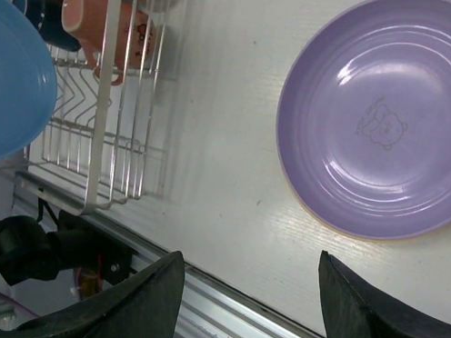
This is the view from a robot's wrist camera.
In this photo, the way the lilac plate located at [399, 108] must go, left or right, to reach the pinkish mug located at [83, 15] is left.
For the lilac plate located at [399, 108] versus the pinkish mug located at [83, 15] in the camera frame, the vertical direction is down.
